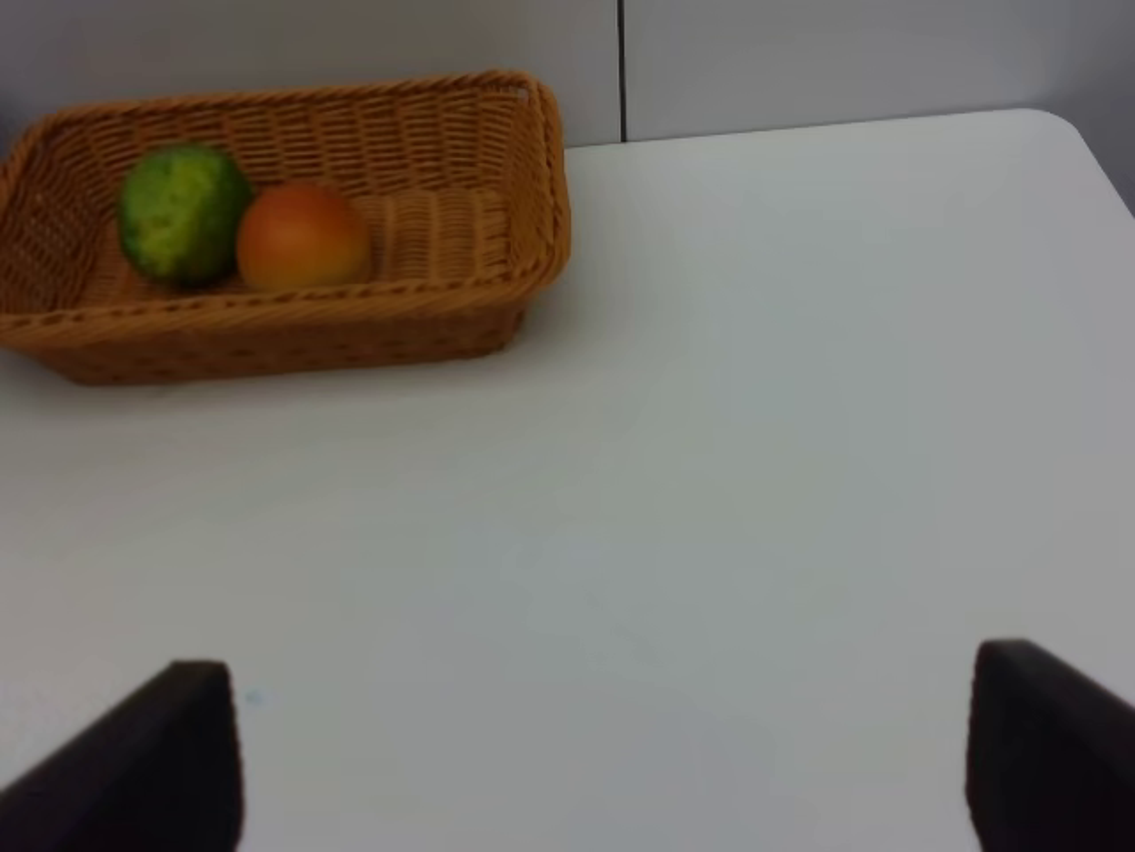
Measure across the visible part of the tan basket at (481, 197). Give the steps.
Actual size ≈ 14.9 cm
Opposite edges: (270, 93), (293, 371)
Size in pixels = √((293 − 270)² + (371 − 93)²) = 279 px
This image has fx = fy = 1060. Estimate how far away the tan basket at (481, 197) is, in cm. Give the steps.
Depth = focal length × actual size ÷ size in pixels = 1060 × 14.9 ÷ 279 = 56.6 cm
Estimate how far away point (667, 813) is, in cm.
36.2
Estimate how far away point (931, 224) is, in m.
0.558
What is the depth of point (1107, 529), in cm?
42.3
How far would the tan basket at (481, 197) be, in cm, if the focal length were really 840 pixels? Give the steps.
Depth = focal length × actual size ÷ size in pixels = 840 × 14.9 ÷ 279 = 44.9 cm
